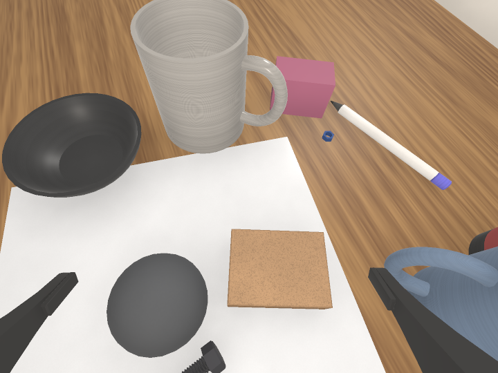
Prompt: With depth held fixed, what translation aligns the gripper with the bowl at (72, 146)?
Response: left: 150 mm, up: 8 mm

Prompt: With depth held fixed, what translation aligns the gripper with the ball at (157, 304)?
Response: left: 37 mm, down: 39 mm

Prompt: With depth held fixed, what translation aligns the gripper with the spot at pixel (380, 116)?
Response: right: 152 mm, up: 27 mm

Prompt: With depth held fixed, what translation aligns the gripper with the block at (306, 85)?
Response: right: 63 mm, up: 58 mm

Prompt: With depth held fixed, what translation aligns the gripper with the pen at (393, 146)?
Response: right: 149 mm, up: 5 mm

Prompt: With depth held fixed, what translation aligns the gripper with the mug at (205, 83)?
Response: left: 19 mm, up: 62 mm

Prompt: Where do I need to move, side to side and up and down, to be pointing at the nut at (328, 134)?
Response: right: 91 mm, up: 13 mm

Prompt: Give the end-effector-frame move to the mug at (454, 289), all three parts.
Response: right: 128 mm, down: 45 mm, forward: 37 mm

